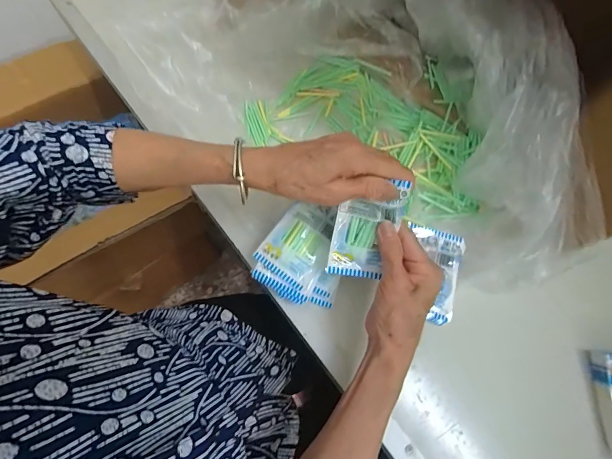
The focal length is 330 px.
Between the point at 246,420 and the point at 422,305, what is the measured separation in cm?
22.4

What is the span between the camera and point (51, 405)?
0.629 feet

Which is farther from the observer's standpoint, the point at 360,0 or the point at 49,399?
the point at 360,0

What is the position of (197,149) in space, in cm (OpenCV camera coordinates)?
(-9.4, -6.9, 28.7)

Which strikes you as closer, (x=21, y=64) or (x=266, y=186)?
(x=266, y=186)

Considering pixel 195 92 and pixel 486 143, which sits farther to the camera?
pixel 195 92

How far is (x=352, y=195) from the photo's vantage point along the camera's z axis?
0.942 feet

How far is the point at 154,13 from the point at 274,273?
0.38m

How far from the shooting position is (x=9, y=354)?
19.1 cm

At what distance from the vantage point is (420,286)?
0.969 ft

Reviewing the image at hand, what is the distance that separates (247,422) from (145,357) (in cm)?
15.1

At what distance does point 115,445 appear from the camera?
209 mm

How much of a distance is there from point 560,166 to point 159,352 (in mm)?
413

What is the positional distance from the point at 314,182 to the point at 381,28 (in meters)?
0.29

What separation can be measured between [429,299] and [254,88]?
38.5cm

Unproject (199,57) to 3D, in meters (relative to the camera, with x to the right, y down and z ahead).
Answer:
(-0.135, -0.218, 0.424)

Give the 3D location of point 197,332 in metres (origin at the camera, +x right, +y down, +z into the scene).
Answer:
(-0.133, 0.126, 0.411)

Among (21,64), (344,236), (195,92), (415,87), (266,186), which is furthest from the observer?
(21,64)

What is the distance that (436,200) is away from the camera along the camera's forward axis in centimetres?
43.2

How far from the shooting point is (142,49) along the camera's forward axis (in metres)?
0.42

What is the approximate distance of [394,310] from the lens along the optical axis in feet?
0.94

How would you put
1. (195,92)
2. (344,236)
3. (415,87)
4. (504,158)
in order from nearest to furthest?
1. (344,236)
2. (504,158)
3. (195,92)
4. (415,87)

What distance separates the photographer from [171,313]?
1.472ft
